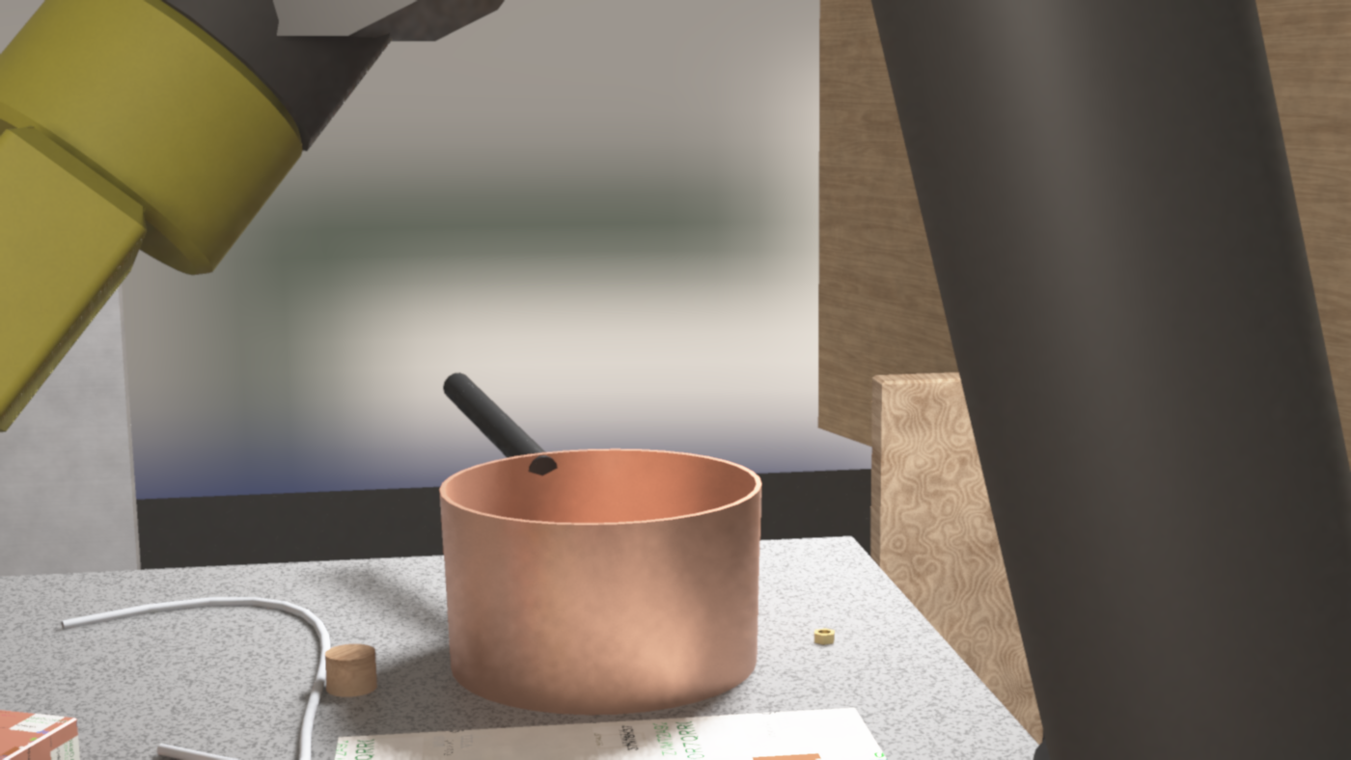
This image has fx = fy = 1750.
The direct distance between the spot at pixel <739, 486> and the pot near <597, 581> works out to 164 millimeters.
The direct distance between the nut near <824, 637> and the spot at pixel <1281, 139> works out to 819 millimeters.
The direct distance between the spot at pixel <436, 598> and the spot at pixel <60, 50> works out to 863 millimeters.
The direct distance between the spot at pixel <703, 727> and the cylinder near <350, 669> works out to 219 millimeters.
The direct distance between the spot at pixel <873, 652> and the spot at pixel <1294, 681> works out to 788 millimeters.
